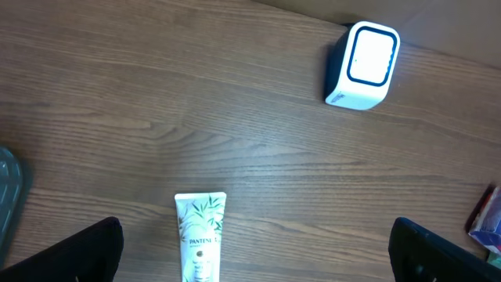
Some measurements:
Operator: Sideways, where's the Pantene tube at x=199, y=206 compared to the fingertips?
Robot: 8.0 centimeters left.
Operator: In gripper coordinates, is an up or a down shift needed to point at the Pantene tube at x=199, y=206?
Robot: Down.
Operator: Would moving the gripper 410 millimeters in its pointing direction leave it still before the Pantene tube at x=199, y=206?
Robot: Nope.
